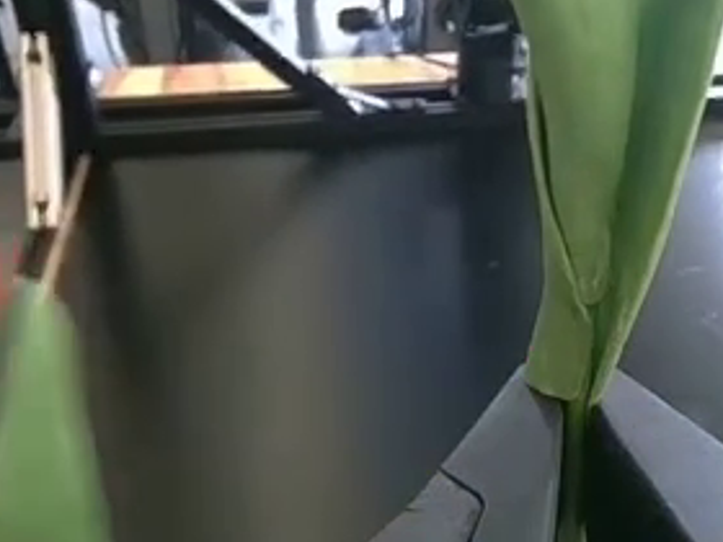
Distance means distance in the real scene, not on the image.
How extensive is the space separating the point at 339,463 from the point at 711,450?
1.288 feet

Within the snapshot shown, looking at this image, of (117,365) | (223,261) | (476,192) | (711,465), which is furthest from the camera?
(476,192)

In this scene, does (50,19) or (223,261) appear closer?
(223,261)

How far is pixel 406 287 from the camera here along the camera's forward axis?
57.8cm

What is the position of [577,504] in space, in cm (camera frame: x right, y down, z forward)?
(2.5, 2.7, 9.4)

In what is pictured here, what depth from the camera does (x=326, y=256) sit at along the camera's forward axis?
2.018 ft

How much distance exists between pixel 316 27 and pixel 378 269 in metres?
2.305

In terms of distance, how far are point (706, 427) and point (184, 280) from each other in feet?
1.164

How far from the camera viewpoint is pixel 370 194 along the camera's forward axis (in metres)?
0.682

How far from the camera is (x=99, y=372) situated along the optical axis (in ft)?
1.730

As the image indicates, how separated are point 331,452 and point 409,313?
0.127m

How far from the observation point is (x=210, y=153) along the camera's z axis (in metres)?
0.748

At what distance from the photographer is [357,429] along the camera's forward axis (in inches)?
18.69

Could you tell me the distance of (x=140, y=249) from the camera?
0.632 metres

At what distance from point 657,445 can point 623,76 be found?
4.0 centimetres

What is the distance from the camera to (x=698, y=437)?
78 mm

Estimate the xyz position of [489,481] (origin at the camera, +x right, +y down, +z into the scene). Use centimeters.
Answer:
(1.1, 1.8, 7.2)

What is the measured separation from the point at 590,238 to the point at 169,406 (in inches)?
17.06

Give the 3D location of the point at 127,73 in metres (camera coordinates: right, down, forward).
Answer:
(-0.227, -0.197, 0.883)

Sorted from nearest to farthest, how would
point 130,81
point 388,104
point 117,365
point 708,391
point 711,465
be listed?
point 711,465 < point 708,391 < point 117,365 < point 388,104 < point 130,81

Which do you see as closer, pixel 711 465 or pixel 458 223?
pixel 711 465

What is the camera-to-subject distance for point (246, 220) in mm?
659

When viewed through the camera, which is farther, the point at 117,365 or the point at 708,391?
the point at 117,365
